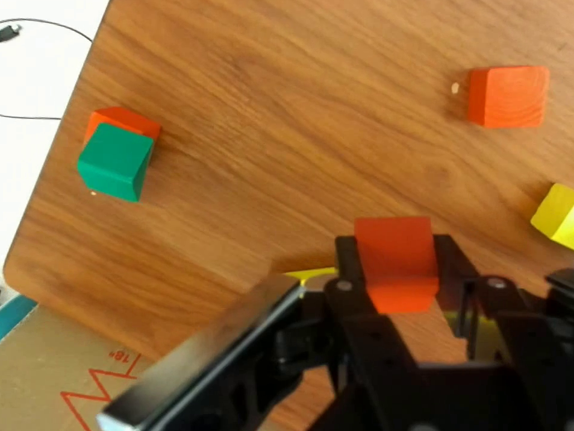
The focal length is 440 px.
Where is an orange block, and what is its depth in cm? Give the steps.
Location: (508, 88)
Opposite edges: (469, 97), (546, 97)
Span in pixels = 546 − 469 = 77 px
Real span ≈ 3.9 cm
Depth = focal length × real span ÷ span in pixels = 440 × 3.9 ÷ 77 = 22.3 cm
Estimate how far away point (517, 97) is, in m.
0.222
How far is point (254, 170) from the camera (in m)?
0.274
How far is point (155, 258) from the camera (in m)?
0.297
